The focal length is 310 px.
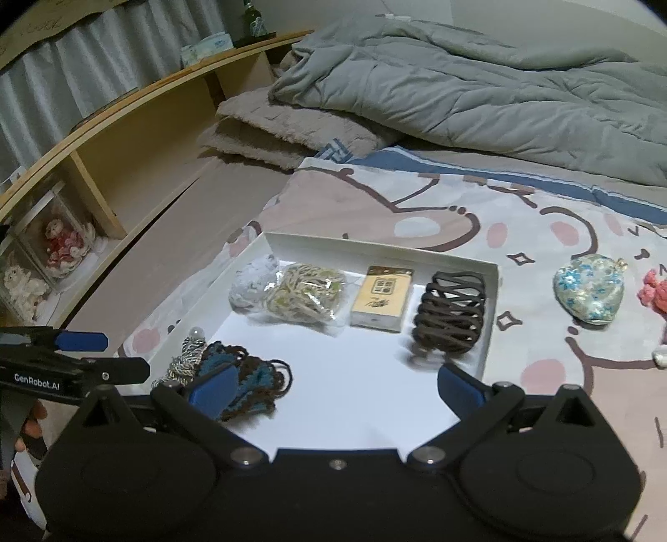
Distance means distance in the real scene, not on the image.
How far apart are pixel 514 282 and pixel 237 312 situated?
1.135 feet

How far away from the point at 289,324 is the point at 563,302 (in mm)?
316

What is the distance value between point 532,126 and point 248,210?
610mm

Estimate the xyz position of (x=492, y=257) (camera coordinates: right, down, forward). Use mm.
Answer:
(190, -40, 354)

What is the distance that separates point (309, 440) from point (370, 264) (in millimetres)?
212

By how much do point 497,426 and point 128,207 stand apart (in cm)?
94.2

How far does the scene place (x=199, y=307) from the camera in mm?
353

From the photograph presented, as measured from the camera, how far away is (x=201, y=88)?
87.2cm

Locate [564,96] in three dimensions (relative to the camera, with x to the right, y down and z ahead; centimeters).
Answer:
(53.3, -45.8, 48.3)

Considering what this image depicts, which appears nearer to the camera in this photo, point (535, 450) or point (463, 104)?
point (535, 450)

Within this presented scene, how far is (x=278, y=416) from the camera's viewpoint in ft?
0.914

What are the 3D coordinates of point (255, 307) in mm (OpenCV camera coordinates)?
(-107, 23, 383)

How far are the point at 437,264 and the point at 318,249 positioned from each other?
15.4 centimetres

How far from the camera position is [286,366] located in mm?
314

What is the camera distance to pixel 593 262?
27.1 cm

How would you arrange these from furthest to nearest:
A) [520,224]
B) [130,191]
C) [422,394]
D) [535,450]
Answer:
[130,191] → [520,224] → [422,394] → [535,450]

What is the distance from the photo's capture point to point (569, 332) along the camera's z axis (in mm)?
258

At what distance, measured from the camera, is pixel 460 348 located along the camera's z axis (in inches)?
10.02

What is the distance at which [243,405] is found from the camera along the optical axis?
25.5cm

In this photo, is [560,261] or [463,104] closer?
[560,261]

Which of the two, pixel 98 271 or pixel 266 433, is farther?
pixel 98 271

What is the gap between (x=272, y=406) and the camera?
0.277 meters

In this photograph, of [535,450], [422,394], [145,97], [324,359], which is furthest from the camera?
[145,97]
